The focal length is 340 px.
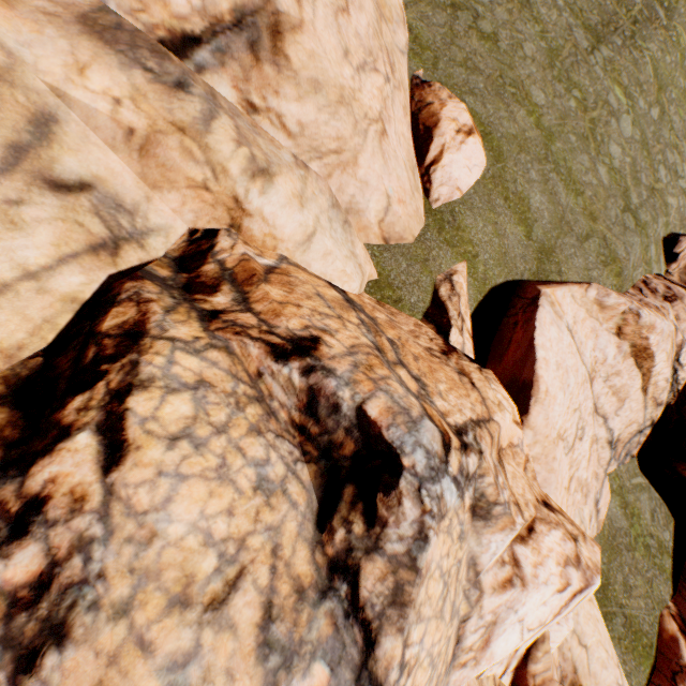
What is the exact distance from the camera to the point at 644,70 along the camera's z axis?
15109 mm

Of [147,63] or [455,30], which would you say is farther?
[455,30]

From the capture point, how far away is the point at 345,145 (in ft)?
23.5

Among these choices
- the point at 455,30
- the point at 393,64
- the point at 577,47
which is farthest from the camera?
the point at 577,47

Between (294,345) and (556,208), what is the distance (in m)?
11.4

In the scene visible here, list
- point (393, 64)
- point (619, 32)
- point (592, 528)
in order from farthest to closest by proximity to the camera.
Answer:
point (619, 32) → point (592, 528) → point (393, 64)

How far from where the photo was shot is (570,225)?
1124cm

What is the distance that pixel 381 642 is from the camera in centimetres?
278

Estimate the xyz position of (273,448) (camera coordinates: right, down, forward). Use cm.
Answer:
(-69, 106, 343)

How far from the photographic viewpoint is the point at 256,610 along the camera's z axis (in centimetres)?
245

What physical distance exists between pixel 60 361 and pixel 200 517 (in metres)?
2.01

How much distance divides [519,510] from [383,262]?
215 inches

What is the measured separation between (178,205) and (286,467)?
13.0 ft

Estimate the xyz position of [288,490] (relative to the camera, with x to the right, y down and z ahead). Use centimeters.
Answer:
(-51, 138, 321)

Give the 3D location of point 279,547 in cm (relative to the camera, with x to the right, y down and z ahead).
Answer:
(-52, 167, 281)

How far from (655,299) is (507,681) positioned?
41.1ft

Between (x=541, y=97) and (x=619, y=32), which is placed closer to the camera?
(x=541, y=97)

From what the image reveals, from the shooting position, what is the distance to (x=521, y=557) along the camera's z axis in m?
4.64

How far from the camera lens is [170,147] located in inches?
171

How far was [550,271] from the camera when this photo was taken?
1042 cm

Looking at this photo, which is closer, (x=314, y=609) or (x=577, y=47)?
(x=314, y=609)

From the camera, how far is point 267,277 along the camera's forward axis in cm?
466

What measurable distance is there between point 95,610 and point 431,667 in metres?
2.95
